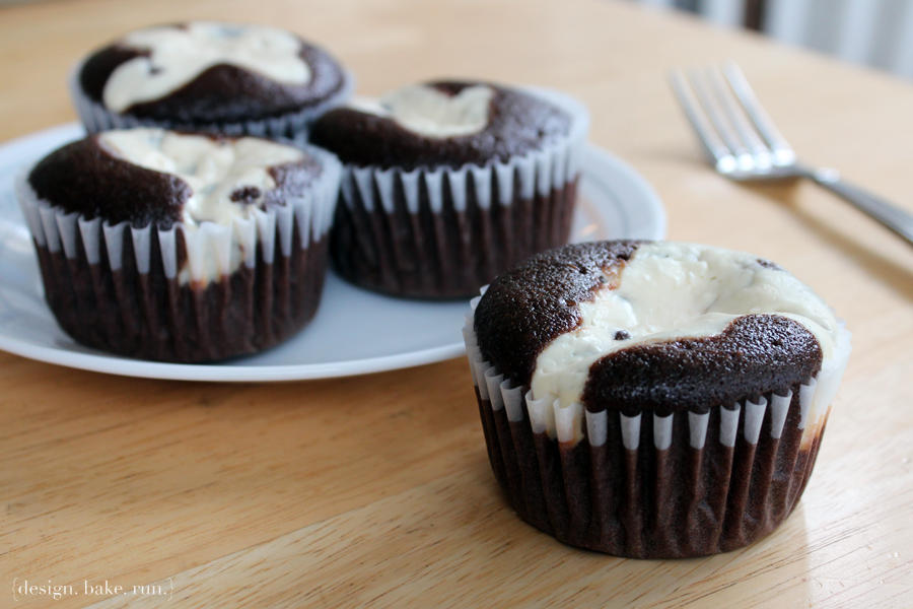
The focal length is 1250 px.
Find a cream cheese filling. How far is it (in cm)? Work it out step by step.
Pixel: (675, 309)
Endpoints: (538, 357), (799, 281)
Span in pixels = sqrt((799 - 538)**2 + (357 - 281)**2) = 272 px
Actual span ~ 5.2 cm
Distance = focal length * actual span / span in pixels = 1250 * 5.2 / 272 = 23.9 cm
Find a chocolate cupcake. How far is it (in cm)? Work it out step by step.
Pixel: (652, 394)
Endpoints: (473, 379), (829, 406)
Span in pixels = sqrt((829 - 473)**2 + (406 - 379)**2) = 357 px
Actual span ~ 6.4 cm
Distance = focal length * actual span / span in pixels = 1250 * 6.4 / 357 = 22.4 cm
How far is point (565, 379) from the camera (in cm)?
21.8
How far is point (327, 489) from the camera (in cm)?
24.7
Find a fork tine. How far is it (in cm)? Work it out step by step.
Pixel: (758, 114)
Endpoints: (725, 62), (788, 163)
Span in pixels = sqrt((788 - 725)**2 + (163 - 62)**2) = 119 px
Actual span ~ 3.9 cm
Distance = focal length * actual span / span in pixels = 1250 * 3.9 / 119 = 41.0 cm
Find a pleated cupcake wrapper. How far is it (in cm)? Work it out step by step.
Pixel: (677, 457)
Endpoints: (491, 460), (811, 466)
Span in pixels = sqrt((811 - 491)**2 + (466 - 460)**2) = 320 px
Actual span ~ 5.7 cm
Distance = focal length * actual span / span in pixels = 1250 * 5.7 / 320 = 22.3 cm
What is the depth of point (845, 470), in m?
0.25
